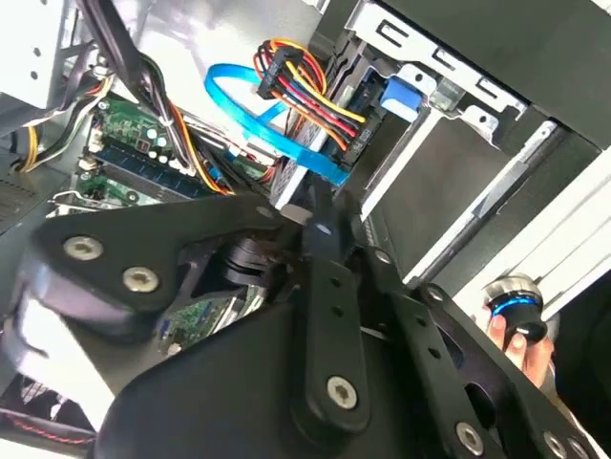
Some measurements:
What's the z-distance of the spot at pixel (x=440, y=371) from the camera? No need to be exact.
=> around 8 cm
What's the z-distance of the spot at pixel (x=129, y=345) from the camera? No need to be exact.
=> around 7 cm
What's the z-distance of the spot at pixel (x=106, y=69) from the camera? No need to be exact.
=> around 26 cm
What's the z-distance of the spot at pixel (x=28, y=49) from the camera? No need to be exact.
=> around 15 cm
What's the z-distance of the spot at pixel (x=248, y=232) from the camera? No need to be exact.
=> around 10 cm
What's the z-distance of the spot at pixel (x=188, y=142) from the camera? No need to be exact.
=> around 27 cm
